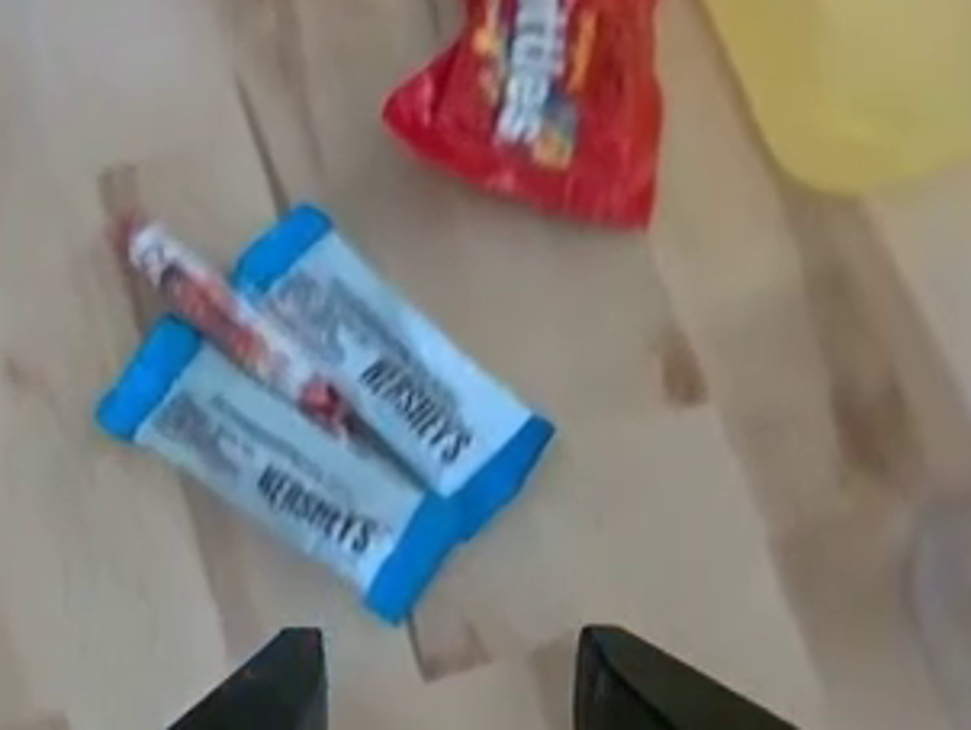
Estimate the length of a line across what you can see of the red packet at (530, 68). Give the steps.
Real span ≈ 5.6 cm
Endpoints: (438, 58), (659, 82)
Apparent span = √((659 - 438)² + (82 - 58)²) = 222 px
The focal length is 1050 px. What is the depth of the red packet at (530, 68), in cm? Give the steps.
Depth = focal length · real span / apparent span = 1050 · 5.6 / 222 = 26.5 cm
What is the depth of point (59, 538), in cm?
26.5
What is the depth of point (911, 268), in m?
0.254
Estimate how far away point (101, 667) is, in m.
0.259
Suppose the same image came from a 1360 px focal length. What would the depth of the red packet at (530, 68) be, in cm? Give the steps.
Depth = focal length · real span / apparent span = 1360 · 5.6 / 222 = 34.3 cm
